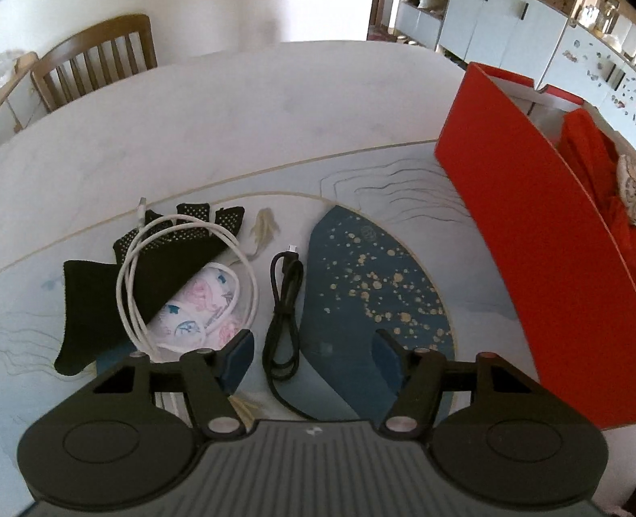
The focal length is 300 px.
> does the patterned face mask at (x=199, y=309) sit further than 30 cm away from the lens
No
> How far away from the viewer does the wooden chair at (x=94, y=55) sit? Use a full sentence.
The camera depth at the wooden chair at (x=94, y=55) is 60.2 cm.
> What's the as-the-crow-flies distance from the black dotted glove at (x=94, y=301) to the wooden chair at (x=94, y=55)? Use a full sentence.
From the black dotted glove at (x=94, y=301) to the wooden chair at (x=94, y=55) it is 101.7 cm.
> Am I right that the tabletop at (x=235, y=128) is closer to the camera than the red box at (x=530, y=253), or not?
No
